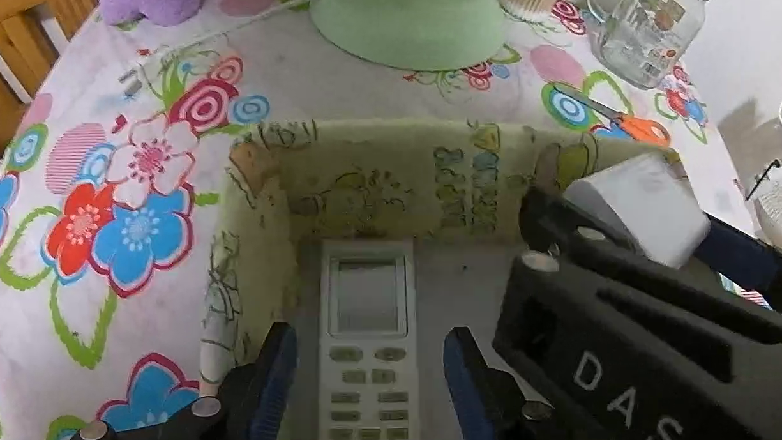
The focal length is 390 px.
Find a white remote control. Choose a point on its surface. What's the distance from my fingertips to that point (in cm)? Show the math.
Where the fingertips would meet: at (365, 334), depth ≈ 13.1 cm
White remote control: at (367, 297), depth ≈ 17.8 cm
Ahead = object depth - fingertip depth = 17.8 - 13.1 = 4.7 cm
Right of the fingertips ≈ 0.1 cm
Down from the fingertips ≈ -0.5 cm
Straight-line distance = sqrt(ahead^2 + right^2 + down^2) = sqrt(4.7^2 + 0.1^2 + (-0.5)^2) = 4.7 cm
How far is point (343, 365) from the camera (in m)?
0.16
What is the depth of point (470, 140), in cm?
13.5
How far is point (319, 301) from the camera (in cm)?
17.9
